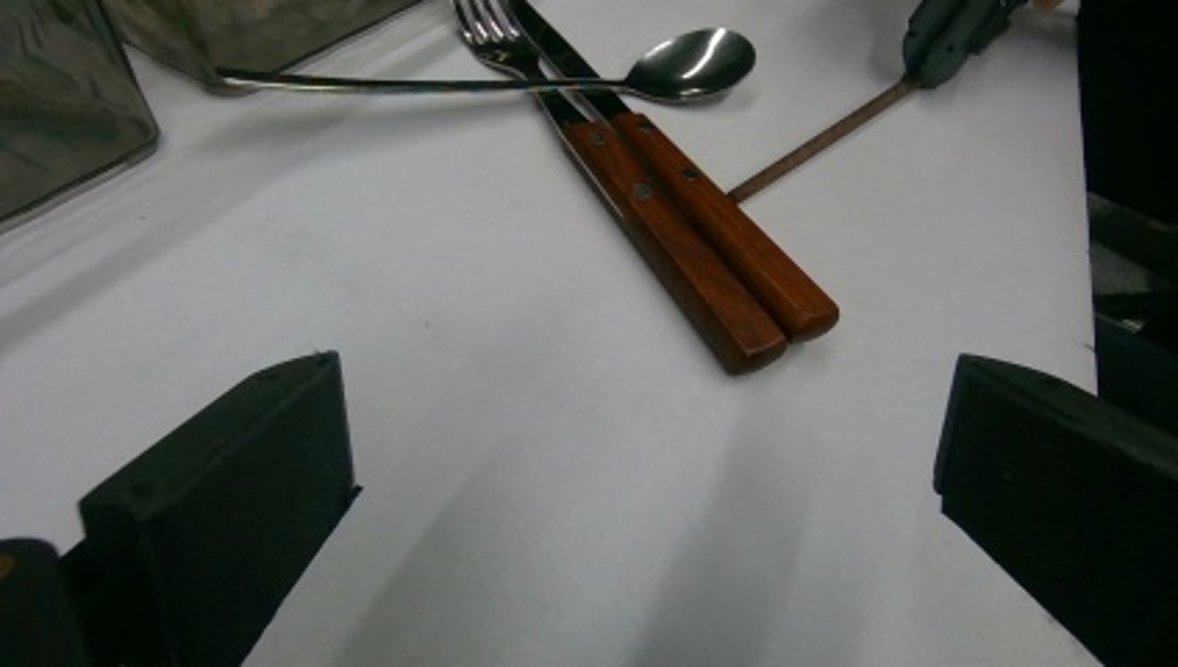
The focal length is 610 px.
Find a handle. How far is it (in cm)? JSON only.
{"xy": [737, 329], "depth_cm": 14.8}
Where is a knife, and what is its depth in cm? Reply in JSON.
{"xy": [804, 312], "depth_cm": 14.9}
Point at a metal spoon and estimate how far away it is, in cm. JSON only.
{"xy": [701, 62], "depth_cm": 22.4}
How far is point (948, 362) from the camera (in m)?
0.17
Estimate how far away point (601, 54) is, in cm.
24.2
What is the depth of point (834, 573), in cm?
12.6
